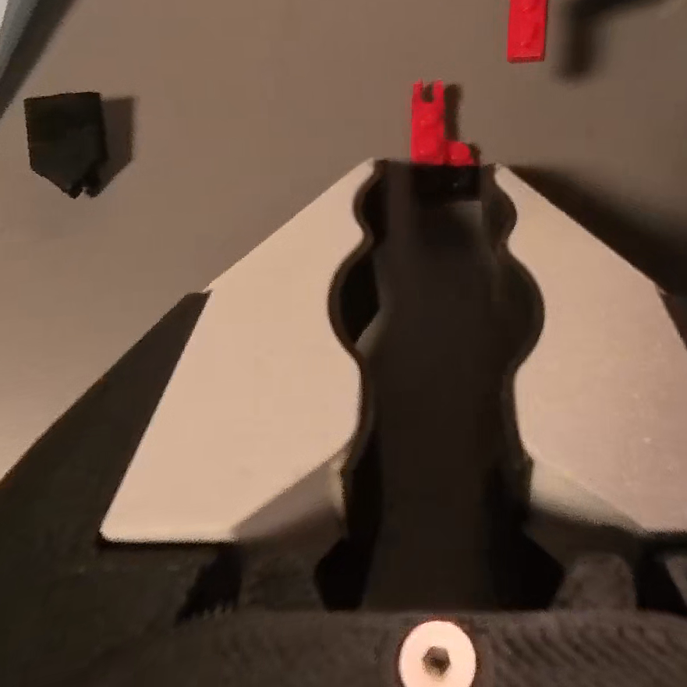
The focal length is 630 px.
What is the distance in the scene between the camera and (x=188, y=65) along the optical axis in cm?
15.6

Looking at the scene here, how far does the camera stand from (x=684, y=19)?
0.150 meters

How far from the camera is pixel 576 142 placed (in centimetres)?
14.9

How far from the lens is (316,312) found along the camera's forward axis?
0.306 ft

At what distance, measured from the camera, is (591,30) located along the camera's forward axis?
0.151 m

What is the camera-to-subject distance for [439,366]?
14.6 cm
